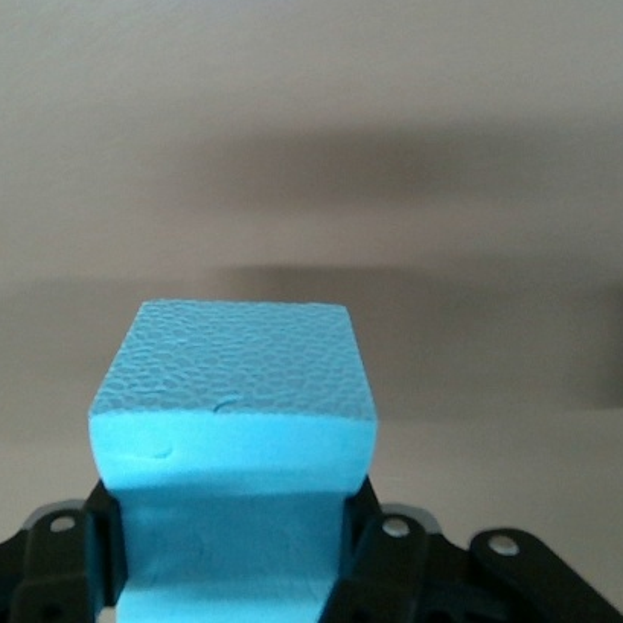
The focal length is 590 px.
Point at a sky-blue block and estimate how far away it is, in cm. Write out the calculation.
Pixel: (233, 418)
Opposite edges: (96, 461), (369, 461)
Size in the image = 369 - 96 = 273 px
True size: about 5.7 cm
Depth = focal length * true size / size in the image = 590 * 5.7 / 273 = 12.3 cm
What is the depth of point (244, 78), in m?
0.221
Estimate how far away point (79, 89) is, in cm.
22.1
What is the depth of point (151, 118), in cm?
22.5
